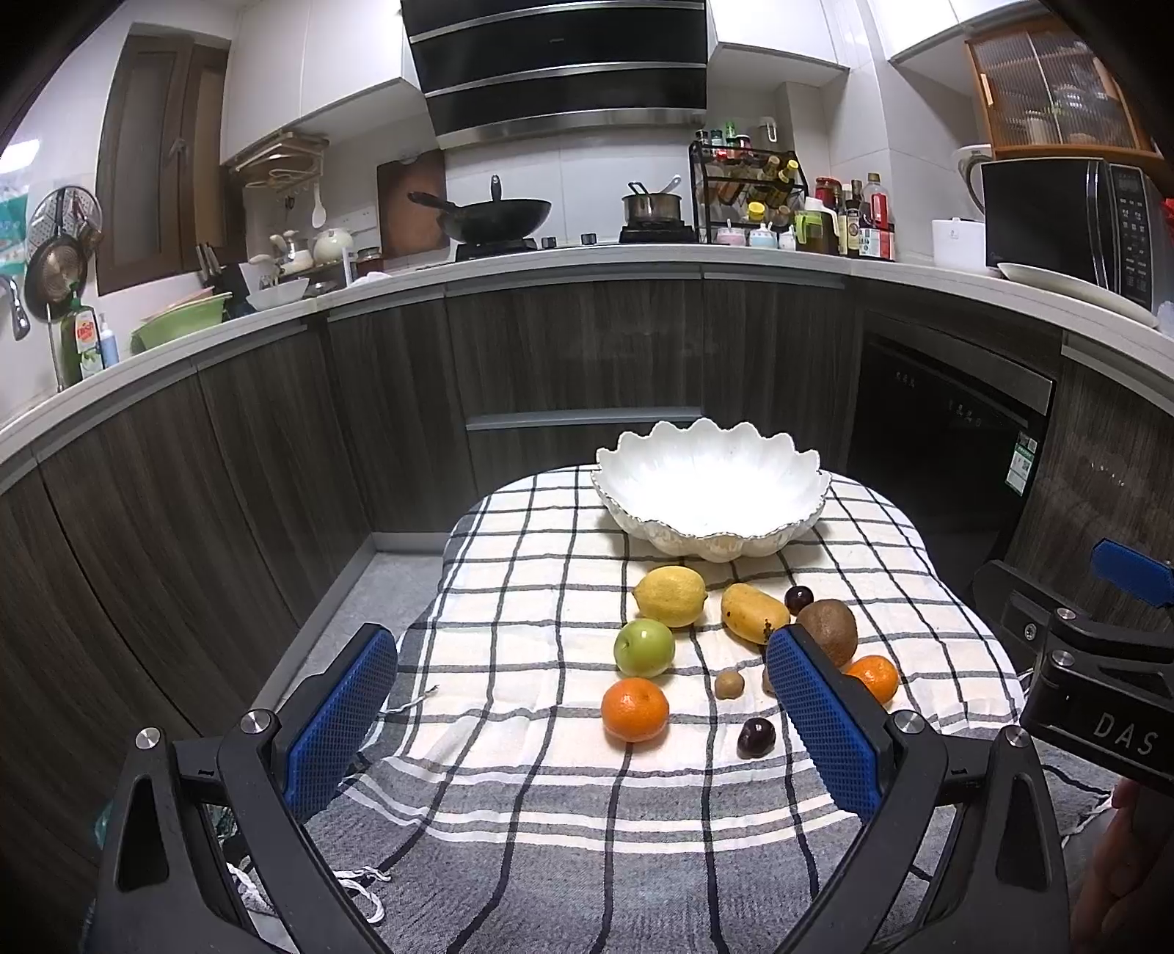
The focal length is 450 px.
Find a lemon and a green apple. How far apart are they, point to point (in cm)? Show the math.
Lemon: at (670, 594), depth ≈ 36.7 cm
Green apple: at (646, 647), depth ≈ 32.3 cm
Gap across the image ≈ 4.1 cm
Depth gap = 36.7 - 32.3 = 4.4 cm
Straight-line distance = sqrt(gap across the image^2 + depth gap^2) = sqrt(4.1^2 + 4.4^2) = 6.0 cm
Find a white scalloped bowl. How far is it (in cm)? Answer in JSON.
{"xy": [719, 494], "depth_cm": 57.9}
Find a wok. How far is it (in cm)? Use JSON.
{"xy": [503, 220], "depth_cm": 102.0}
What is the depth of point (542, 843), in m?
0.218
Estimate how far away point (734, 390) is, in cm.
101.2
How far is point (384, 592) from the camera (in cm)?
118.2
